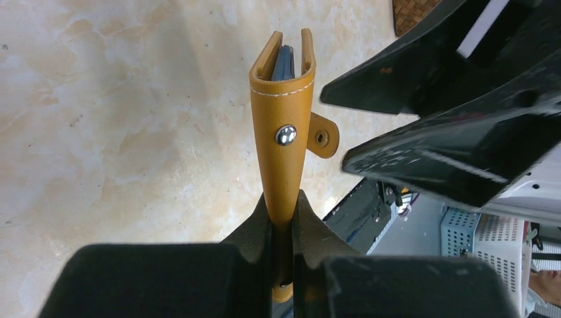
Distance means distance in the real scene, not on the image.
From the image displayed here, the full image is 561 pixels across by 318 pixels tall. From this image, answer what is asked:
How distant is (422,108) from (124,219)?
22.0cm

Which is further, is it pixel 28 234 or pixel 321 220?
pixel 28 234

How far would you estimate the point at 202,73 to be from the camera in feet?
0.727

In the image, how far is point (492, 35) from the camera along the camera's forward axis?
16.4 centimetres

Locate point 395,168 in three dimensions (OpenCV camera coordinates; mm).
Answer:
(57, 5, 148)

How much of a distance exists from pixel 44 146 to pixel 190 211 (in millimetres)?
103

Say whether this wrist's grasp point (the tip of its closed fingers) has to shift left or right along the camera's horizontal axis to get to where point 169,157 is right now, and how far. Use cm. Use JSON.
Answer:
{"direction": "left", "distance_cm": 8.5}

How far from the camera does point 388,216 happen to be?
510 millimetres

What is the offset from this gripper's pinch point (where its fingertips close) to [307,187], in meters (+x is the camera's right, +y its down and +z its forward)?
(0.027, 0.014, 0.189)

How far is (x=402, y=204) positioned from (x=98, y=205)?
1.663 ft

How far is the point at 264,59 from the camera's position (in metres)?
0.089

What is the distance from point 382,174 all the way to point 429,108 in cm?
8.3

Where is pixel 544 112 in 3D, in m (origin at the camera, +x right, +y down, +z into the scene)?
(0.106, -0.019, 0.116)

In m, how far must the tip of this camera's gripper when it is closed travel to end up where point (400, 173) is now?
0.062

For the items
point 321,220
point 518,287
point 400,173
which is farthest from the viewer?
point 518,287

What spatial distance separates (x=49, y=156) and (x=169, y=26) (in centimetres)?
11.2

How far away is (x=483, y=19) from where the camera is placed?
6.40 inches

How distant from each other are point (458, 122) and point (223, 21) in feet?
0.626

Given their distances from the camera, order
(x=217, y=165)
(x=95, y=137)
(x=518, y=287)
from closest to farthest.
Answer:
(x=95, y=137), (x=217, y=165), (x=518, y=287)

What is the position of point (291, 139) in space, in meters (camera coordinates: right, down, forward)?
(0.002, -0.006, 0.084)

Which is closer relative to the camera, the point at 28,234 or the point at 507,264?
the point at 28,234

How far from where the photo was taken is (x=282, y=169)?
89 mm

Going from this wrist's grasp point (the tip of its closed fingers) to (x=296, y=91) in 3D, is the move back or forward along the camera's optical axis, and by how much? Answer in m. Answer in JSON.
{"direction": "back", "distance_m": 0.071}

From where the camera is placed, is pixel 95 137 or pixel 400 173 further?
pixel 95 137

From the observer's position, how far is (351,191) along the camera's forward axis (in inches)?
16.55

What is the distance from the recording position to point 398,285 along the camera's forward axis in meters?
0.031

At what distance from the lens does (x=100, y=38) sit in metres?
0.170
